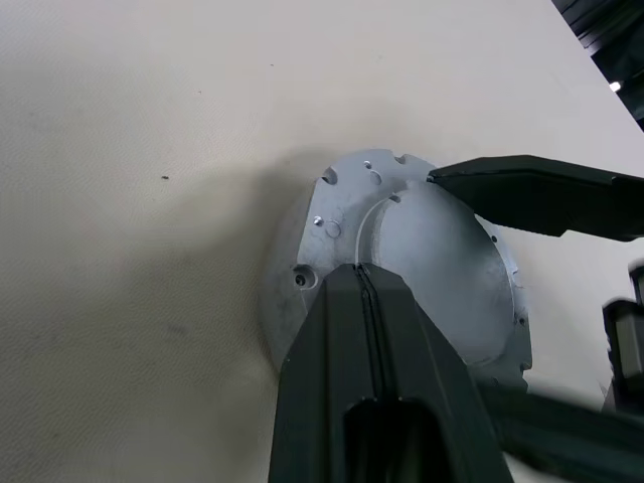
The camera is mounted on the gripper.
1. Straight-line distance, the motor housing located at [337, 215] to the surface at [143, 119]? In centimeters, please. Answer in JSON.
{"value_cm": 6.9}
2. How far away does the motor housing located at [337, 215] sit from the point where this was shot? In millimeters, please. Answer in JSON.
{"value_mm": 112}
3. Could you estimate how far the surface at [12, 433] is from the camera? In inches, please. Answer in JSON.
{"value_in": 3.2}
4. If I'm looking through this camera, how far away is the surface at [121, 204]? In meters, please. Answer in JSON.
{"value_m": 0.110}
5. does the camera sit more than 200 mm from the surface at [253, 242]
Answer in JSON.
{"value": false}
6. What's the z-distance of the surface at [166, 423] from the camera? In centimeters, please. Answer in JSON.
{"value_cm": 9.6}
